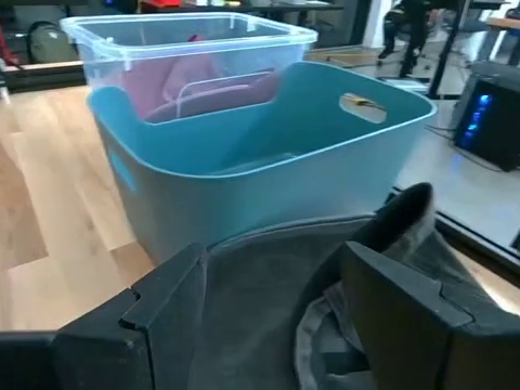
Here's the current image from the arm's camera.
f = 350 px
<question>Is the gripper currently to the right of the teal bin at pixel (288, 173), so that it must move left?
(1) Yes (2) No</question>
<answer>(2) No</answer>
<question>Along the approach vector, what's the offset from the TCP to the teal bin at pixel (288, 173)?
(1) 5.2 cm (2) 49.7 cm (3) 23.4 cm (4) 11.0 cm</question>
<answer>(4) 11.0 cm</answer>
